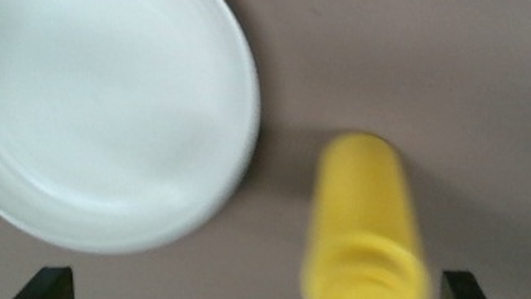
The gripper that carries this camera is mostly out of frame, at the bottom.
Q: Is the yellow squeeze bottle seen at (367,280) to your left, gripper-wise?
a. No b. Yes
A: a. No
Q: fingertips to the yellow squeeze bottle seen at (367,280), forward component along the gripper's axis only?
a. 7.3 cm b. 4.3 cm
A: a. 7.3 cm
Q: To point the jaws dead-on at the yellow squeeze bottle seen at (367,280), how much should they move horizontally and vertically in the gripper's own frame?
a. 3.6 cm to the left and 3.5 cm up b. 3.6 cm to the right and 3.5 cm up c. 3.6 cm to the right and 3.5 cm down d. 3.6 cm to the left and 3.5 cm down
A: c. 3.6 cm to the right and 3.5 cm down
